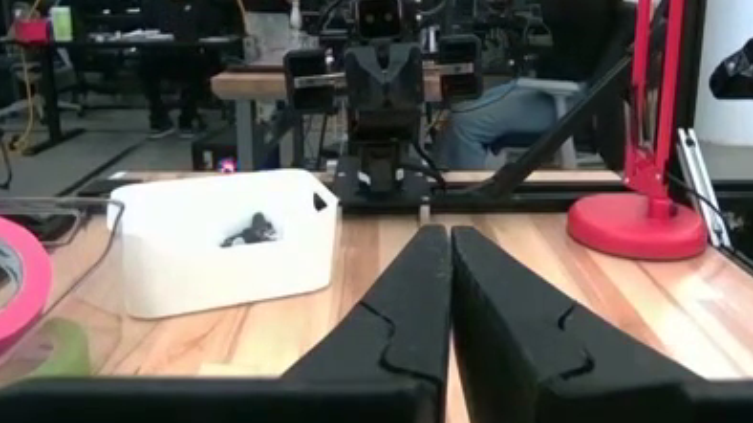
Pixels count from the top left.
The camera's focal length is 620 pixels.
The width of the white bin is 177 mm.
The depth at the white bin is 513 mm.
